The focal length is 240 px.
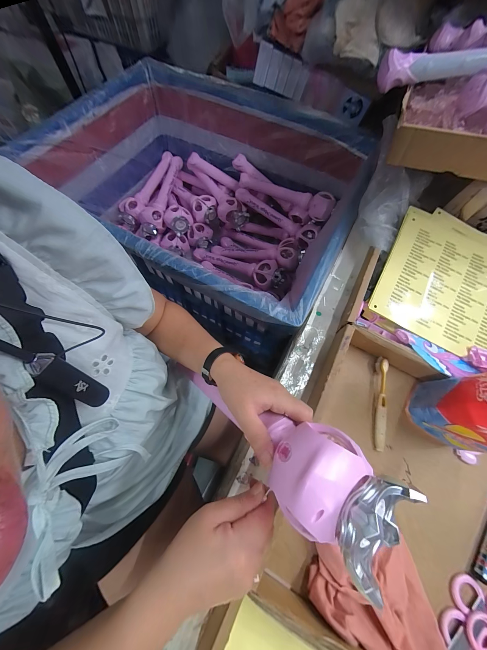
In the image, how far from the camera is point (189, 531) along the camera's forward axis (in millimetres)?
224

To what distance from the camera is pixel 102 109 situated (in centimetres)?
65.1

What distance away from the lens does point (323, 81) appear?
602 mm

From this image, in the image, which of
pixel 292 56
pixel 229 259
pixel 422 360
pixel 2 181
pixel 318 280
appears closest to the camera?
pixel 2 181

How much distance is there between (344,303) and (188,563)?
413mm

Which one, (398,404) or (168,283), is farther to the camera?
(168,283)

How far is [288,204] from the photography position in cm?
81.9

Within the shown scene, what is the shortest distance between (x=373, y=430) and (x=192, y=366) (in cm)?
29.0

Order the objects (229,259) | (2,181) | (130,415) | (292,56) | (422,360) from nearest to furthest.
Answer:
(2,181) → (130,415) → (422,360) → (292,56) → (229,259)

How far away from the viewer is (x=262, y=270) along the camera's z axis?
2.541ft

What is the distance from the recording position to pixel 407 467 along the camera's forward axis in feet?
1.169

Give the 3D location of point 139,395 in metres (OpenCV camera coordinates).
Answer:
(-0.118, 0.079, 0.273)

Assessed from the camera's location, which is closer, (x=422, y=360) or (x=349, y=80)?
(x=422, y=360)

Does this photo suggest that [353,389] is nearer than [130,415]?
No

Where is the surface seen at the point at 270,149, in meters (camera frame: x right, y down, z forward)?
(0.084, -0.558, 0.731)

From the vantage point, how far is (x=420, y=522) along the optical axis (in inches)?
13.08

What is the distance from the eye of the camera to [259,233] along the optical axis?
36.30 inches

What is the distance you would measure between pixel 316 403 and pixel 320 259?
26.9cm

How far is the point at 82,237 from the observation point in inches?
6.44

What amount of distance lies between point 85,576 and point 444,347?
702 mm

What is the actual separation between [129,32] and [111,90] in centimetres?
99.5

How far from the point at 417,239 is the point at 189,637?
0.648m

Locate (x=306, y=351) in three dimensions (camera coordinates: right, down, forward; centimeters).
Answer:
(10.8, 4.5, 41.4)
